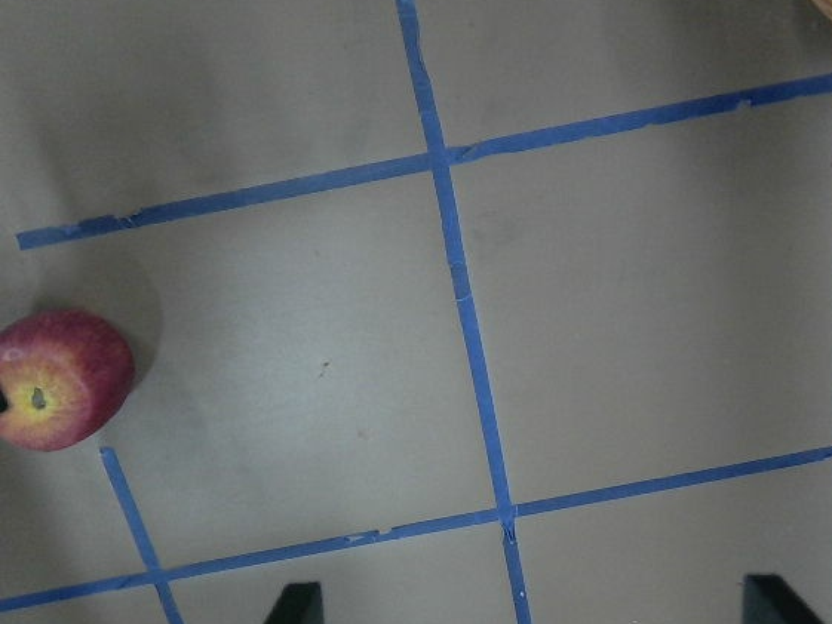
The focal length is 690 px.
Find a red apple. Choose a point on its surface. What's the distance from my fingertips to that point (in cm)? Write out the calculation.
Where the fingertips would meet: at (528, 593), depth ≈ 16.0 cm
Red apple: at (67, 368), depth ≈ 36.3 cm
Forward = object depth - fingertip depth = 36.3 - 16.0 = 20.3 cm
Right of the fingertips ≈ -22.8 cm
Down from the fingertips ≈ -4.6 cm
Total distance = √(forward² + right² + down²) = √(20.3² + (-22.8)² + (-4.6)²) = 30.9 cm
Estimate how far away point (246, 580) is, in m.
0.480
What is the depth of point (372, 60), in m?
0.374
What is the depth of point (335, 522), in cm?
46.8
